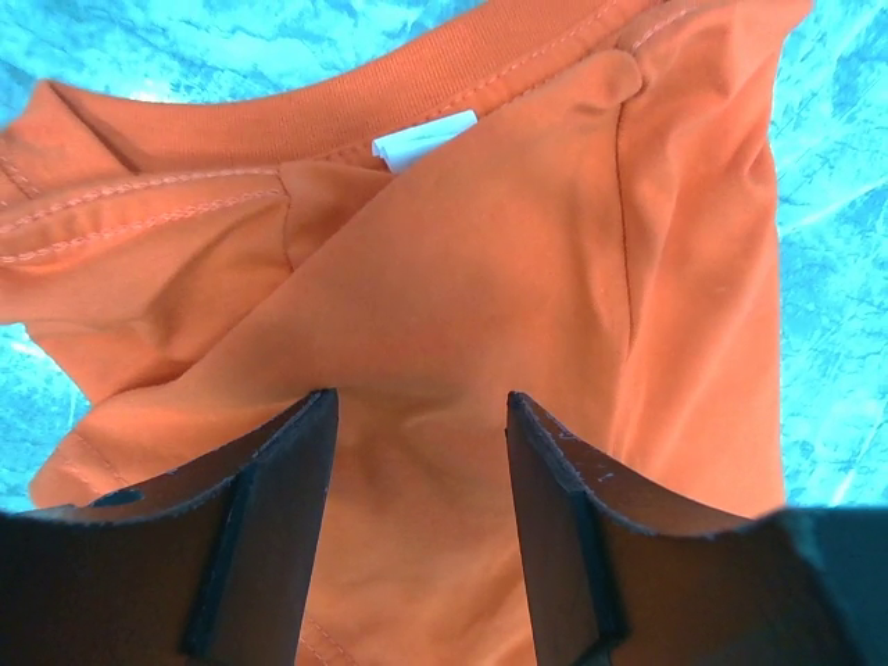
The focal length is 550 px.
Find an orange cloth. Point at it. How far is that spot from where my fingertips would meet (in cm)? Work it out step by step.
Where the fingertips would meet: at (420, 401), depth ≈ 14.9 cm
Orange cloth: at (219, 262), depth ≈ 13.8 cm
Ahead = object depth − fingertip depth = 13.8 − 14.9 = -1.1 cm
Right of the fingertips ≈ -5.1 cm
Down from the fingertips ≈ -3.6 cm
Distance = √(ahead² + right² + down²) = √((-1.1)² + (-5.1)² + (-3.6)²) = 6.3 cm
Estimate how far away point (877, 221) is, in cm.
20.4
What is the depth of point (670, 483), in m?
0.195
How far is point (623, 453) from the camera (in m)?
0.190
